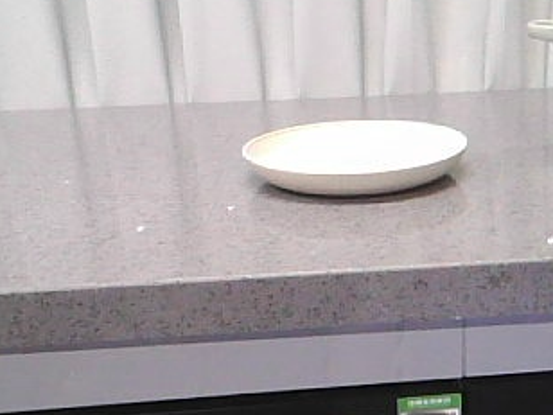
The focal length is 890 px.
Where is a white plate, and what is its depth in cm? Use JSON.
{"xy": [363, 155], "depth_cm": 83.5}
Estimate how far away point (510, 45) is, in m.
1.17
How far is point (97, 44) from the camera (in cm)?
113.7
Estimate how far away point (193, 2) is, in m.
1.12
